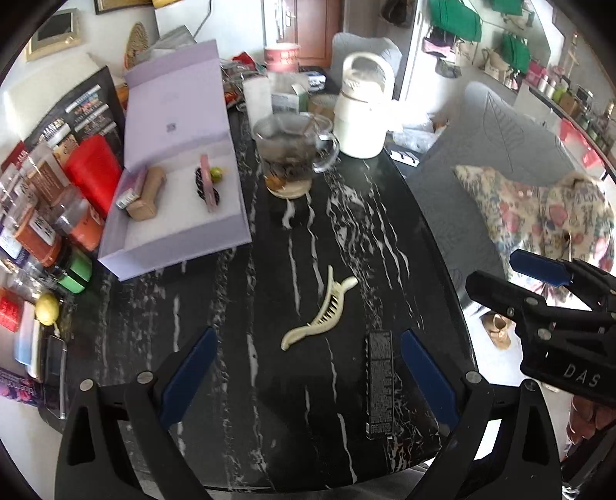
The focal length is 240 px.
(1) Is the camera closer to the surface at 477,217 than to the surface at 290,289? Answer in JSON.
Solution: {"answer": false}
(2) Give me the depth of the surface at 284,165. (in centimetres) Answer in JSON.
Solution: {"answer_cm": 28.6}
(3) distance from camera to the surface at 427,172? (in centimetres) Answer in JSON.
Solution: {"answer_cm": 50.1}
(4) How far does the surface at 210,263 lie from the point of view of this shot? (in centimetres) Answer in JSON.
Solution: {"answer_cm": 29.6}
